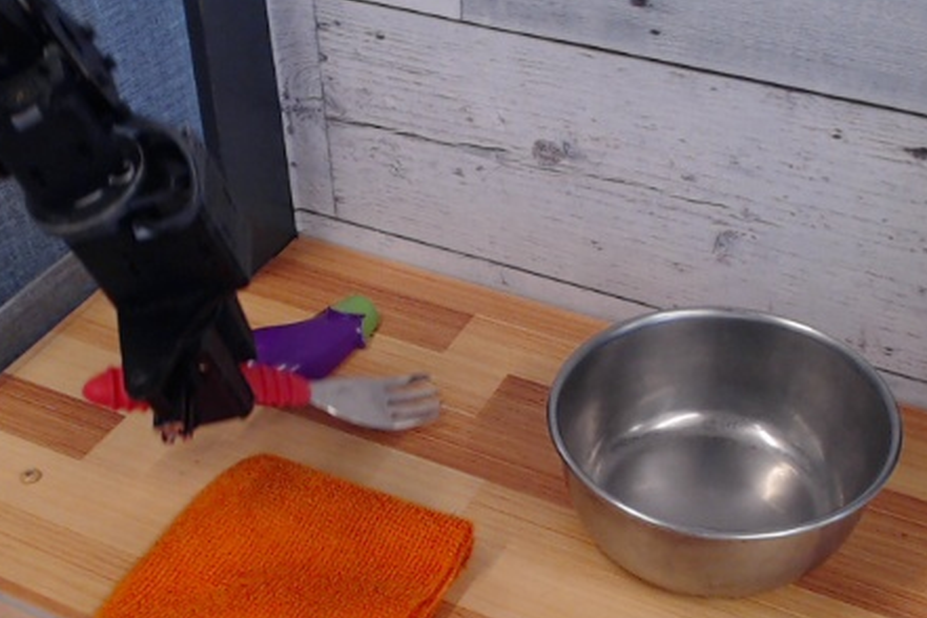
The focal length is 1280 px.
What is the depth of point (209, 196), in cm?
39.8
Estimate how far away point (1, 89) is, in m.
0.369
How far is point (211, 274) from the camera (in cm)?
41.3
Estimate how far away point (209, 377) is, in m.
0.437
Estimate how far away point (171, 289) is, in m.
0.418
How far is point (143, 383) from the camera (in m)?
0.406
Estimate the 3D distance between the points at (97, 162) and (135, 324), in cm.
5.9
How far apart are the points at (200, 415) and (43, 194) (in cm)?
11.1
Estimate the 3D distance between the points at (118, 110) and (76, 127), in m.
0.016
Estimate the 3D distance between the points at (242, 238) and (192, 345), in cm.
4.0
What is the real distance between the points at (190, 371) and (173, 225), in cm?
5.7
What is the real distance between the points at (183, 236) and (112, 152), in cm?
3.3
